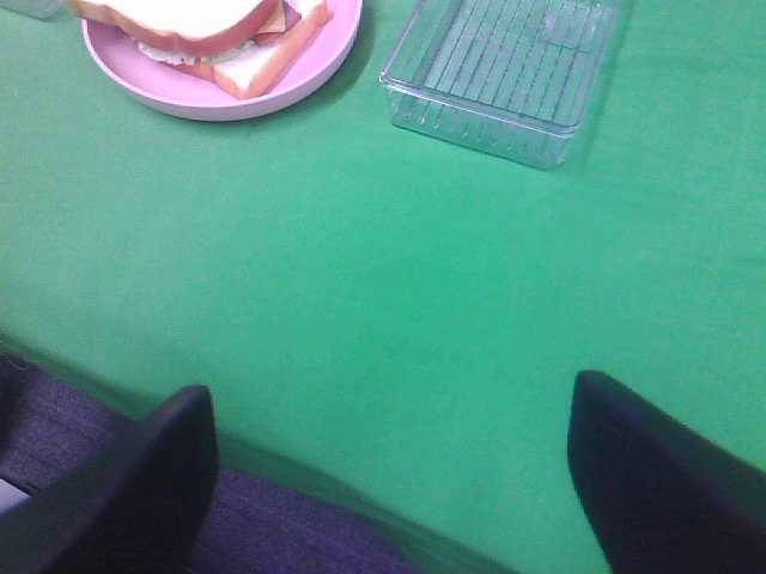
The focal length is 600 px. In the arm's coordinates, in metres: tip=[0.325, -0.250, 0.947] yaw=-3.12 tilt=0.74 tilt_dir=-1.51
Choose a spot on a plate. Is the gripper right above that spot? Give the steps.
Plate: at (169, 90)
Going straight down, the gripper lands at: (387, 472)
Offset right in the image ≈ -0.157 m
Offset up in the image ≈ 0.262 m
Image right, in the arm's axes = (cos(yaw), sin(yaw)) = (cos(-3.12), sin(-3.12)) = (-1.000, -0.022)
Image up, in the arm's axes = (-sin(yaw), cos(yaw)) = (0.022, -1.000)
Move = offset right × image right + offset up × image up = -0.157 × (-1.000, -0.022) + 0.262 × (0.022, -1.000) = (0.163, -0.259) m
New position = tip + move = (0.325, -0.250) + (0.163, -0.259) = (0.488, -0.509) m
Length of the move = √(0.163² + (-0.259)²) = 0.306 m
Lined up (within 0.02 m)? 0.306 ≥ 0.02, so no
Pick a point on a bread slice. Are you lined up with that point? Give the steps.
Bread slice: at (189, 26)
Going straight down, the gripper lands at: (387, 472)
Offset right in the image ≈ -0.134 m
Offset up in the image ≈ 0.286 m
Image right, in the arm's axes = (cos(yaw), sin(yaw)) = (cos(-3.12), sin(-3.12)) = (-1.000, -0.022)
Image up, in the arm's axes = (-sin(yaw), cos(yaw)) = (0.022, -1.000)
Move = offset right × image right + offset up × image up = -0.134 × (-1.000, -0.022) + 0.286 × (0.022, -1.000) = (0.140, -0.283) m
New position = tip + move = (0.325, -0.250) + (0.140, -0.283) = (0.465, -0.533) m
Length of the move = √(0.140² + (-0.283)²) = 0.316 m
Lined up (within 0.02 m)? 0.316 ≥ 0.02, so no
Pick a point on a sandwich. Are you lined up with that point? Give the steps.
Sandwich: at (237, 44)
Going straight down, the gripper lands at: (387, 472)
Offset right in the image ≈ -0.105 m
Offset up in the image ≈ 0.283 m
Image right, in the arm's axes = (cos(yaw), sin(yaw)) = (cos(-3.12), sin(-3.12)) = (-1.000, -0.022)
Image up, in the arm's axes = (-sin(yaw), cos(yaw)) = (0.022, -1.000)
Move = offset right × image right + offset up × image up = -0.105 × (-1.000, -0.022) + 0.283 × (0.022, -1.000) = (0.111, -0.281) m
New position = tip + move = (0.325, -0.250) + (0.111, -0.281) = (0.436, -0.531) m
Length of the move = √(0.111² + (-0.281)²) = 0.302 m
Lined up (within 0.02 m)? 0.302 ≥ 0.02, so no
